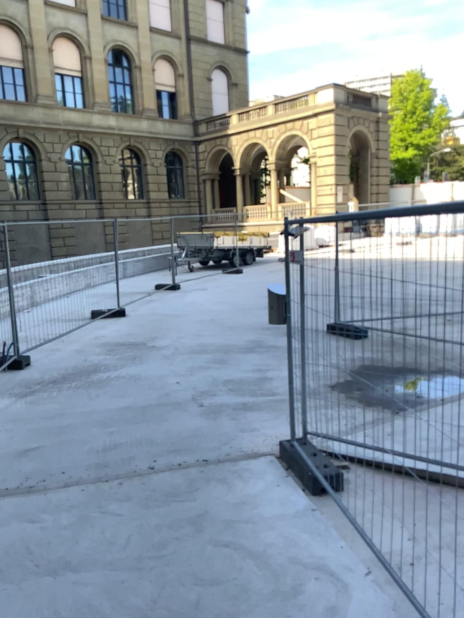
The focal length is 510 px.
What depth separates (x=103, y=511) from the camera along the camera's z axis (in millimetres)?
3354

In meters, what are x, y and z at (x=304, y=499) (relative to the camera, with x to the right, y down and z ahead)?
(0.49, 1.33, 3.41)

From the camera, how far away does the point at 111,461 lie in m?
4.24

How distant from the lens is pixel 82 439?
4.77 metres

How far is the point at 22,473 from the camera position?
406cm

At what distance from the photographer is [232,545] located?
285 cm

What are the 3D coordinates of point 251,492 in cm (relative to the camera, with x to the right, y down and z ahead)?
(14, 133, 354)

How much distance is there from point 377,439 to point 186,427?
1.81 m

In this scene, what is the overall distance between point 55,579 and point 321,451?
2.36m

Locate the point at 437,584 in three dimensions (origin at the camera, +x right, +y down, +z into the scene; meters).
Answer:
(1.08, 1.48, 2.67)

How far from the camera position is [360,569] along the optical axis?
100 inches

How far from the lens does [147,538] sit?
9.80 ft

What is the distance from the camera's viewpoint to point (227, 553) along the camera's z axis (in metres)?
2.78

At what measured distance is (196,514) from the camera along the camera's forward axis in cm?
325
